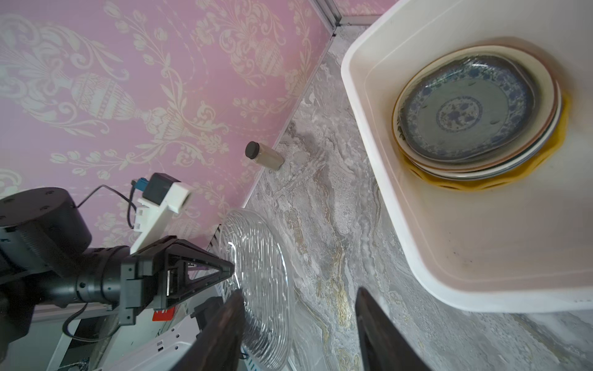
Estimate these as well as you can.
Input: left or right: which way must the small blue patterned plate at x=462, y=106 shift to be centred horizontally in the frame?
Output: Left
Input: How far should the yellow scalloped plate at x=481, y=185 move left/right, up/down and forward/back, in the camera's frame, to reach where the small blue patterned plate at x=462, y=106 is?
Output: 0.6 centimeters left, 10.9 centimeters up, 2.5 centimeters forward
